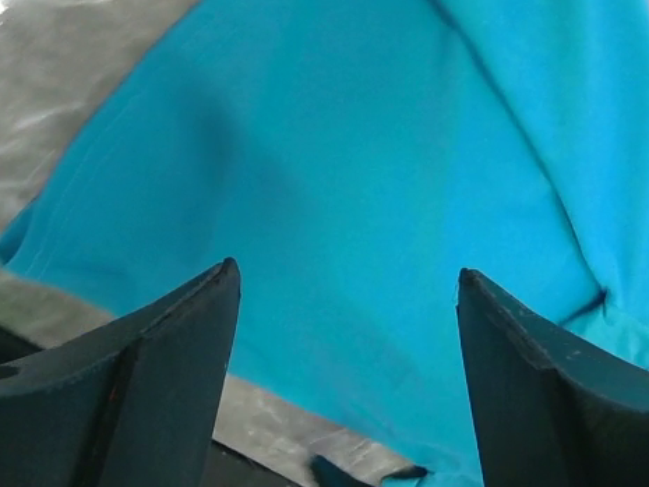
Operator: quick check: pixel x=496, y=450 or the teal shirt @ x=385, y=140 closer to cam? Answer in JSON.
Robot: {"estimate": "pixel x=496, y=450"}
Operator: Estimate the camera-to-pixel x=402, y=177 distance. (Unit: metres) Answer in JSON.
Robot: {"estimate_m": 0.301}
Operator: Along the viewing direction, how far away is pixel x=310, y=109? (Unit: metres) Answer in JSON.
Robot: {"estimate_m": 0.260}
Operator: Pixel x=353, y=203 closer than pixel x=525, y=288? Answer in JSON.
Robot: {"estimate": true}
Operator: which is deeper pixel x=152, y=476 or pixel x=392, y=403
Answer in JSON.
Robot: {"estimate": "pixel x=392, y=403"}
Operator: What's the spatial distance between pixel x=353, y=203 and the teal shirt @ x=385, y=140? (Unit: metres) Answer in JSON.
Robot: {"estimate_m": 0.039}
